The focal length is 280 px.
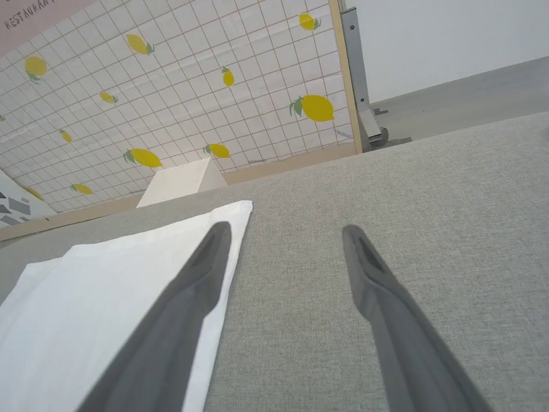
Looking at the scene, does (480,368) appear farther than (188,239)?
No

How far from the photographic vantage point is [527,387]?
140 millimetres

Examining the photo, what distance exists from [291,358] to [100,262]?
268mm

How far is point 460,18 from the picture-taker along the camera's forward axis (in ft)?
2.384

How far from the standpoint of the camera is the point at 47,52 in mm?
701

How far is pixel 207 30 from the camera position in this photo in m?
0.643

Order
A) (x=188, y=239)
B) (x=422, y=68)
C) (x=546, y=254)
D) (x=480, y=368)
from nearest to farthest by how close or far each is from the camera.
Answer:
(x=480, y=368), (x=546, y=254), (x=188, y=239), (x=422, y=68)

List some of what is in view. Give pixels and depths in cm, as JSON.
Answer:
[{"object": "lemon-print grid panel", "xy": [167, 96], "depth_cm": 76.8}, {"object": "garment", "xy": [82, 309], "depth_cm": 29.2}, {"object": "white box", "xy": [179, 179], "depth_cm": 87.3}]

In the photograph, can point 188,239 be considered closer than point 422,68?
Yes

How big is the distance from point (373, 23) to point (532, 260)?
787 mm

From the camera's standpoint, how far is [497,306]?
170mm

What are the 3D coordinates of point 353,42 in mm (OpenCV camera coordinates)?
(220, -455, 776)

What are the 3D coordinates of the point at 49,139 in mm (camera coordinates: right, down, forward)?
(-730, -217, 901)

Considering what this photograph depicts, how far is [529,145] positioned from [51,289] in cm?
53.8

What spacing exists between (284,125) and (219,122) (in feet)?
0.611

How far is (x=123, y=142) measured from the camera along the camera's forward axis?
0.888 metres

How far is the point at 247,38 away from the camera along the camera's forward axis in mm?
648

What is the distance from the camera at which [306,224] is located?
27.3 cm
